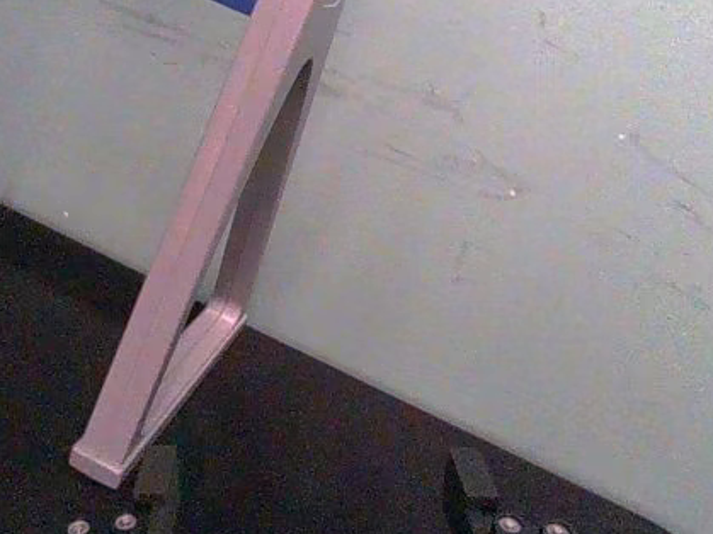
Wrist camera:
camera depth of point column 279, row 62 = 252 mm
point column 693, row 323 z-depth = 405 mm
point column 133, row 184 z distance from camera = 437 mm
point column 29, row 363 observed depth = 331 mm
point column 102, row 439 camera distance = 286 mm
